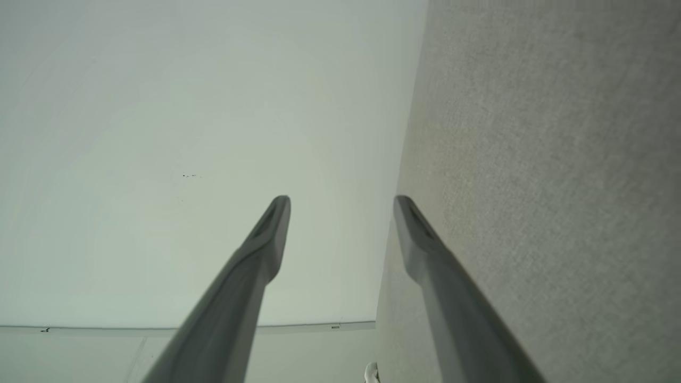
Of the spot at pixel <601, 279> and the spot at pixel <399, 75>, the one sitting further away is the spot at pixel <399, 75>.
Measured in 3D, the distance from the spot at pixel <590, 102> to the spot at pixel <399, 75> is 51.3 cm.
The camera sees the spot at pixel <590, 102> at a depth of 11.3 cm.
